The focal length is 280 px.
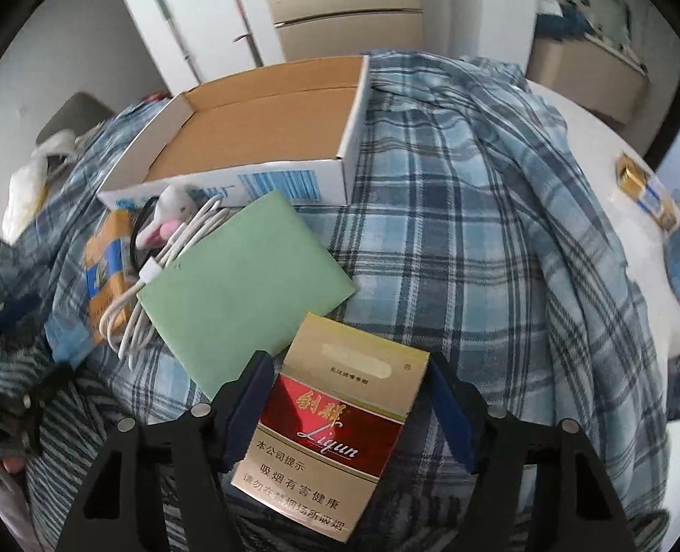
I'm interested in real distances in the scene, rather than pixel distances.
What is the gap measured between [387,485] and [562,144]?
28.0 cm

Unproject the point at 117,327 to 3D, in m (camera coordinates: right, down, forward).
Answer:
(-0.134, 0.030, 0.123)

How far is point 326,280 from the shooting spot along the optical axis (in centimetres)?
13.7

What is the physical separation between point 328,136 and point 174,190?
0.423 ft

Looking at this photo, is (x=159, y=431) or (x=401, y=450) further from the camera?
(x=401, y=450)

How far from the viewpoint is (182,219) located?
0.524ft

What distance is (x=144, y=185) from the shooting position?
0.164 m

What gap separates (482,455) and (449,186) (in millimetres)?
161

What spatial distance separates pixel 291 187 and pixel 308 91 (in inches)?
7.05

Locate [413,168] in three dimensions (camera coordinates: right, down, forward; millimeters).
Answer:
(51, -76, 179)

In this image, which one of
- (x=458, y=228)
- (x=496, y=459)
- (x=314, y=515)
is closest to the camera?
(x=496, y=459)

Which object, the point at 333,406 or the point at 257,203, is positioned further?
the point at 257,203

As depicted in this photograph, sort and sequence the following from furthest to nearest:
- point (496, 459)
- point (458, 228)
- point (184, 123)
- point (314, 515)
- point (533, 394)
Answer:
point (184, 123)
point (458, 228)
point (533, 394)
point (314, 515)
point (496, 459)

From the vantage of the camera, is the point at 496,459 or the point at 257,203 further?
the point at 257,203

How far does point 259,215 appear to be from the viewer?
0.137 m

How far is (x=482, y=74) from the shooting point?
7.05 inches

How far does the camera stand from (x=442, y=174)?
0.173 metres

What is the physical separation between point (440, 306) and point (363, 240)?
58 millimetres

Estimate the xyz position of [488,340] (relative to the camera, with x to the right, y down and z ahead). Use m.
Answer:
(0.074, 0.032, 0.122)

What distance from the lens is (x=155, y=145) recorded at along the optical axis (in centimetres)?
24.2

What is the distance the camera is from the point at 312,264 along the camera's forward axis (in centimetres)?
13.7

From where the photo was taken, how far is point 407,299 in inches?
5.49

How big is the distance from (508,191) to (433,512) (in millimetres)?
190
